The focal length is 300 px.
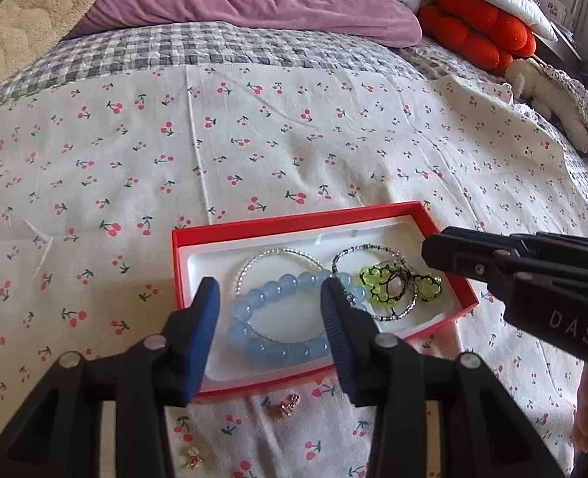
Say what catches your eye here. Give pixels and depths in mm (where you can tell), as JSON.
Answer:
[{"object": "white tray", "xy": [205, 253], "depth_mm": 168}, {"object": "dark bead necklace", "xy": [377, 253]}, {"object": "clear bead bracelet", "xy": [276, 256]}, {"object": "grey checked cover", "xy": [166, 50], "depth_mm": 290}, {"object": "blue bead bracelet", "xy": [276, 327]}]

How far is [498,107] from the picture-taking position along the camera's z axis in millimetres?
362

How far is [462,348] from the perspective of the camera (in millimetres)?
194

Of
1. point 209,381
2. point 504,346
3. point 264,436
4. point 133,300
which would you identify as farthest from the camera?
point 504,346

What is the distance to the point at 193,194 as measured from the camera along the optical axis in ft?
0.764

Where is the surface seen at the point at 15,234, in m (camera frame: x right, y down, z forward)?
(-0.229, 0.003, 0.162)

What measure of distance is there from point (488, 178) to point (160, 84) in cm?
43.3

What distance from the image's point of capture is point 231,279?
16.7cm

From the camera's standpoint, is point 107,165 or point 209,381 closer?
point 209,381

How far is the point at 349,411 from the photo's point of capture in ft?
0.551

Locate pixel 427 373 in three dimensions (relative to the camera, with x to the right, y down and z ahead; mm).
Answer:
(38, 38, 71)

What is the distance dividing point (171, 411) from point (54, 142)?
0.276 m

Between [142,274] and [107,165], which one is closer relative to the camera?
[142,274]

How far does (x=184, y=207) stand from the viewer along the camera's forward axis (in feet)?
0.741

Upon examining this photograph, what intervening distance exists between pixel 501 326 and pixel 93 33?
72.3cm

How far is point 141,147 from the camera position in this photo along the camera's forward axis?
0.249m

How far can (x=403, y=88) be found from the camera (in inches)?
14.75

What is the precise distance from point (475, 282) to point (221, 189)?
0.834ft
